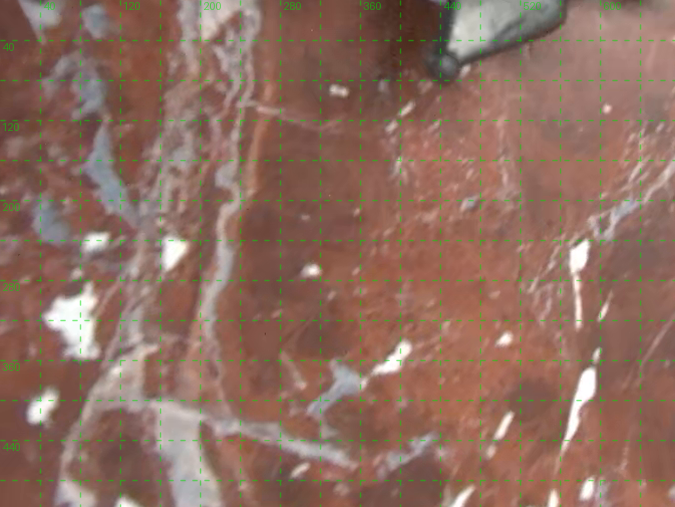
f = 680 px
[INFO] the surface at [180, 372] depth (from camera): 4 inches
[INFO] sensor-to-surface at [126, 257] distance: 4 inches
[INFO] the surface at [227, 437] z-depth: 5 inches
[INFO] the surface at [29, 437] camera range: 5 inches
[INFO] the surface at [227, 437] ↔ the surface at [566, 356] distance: 2 inches
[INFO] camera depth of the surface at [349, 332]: 5 inches
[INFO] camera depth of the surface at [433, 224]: 4 inches
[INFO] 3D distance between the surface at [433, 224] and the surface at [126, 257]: 2 inches
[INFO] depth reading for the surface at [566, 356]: 5 inches
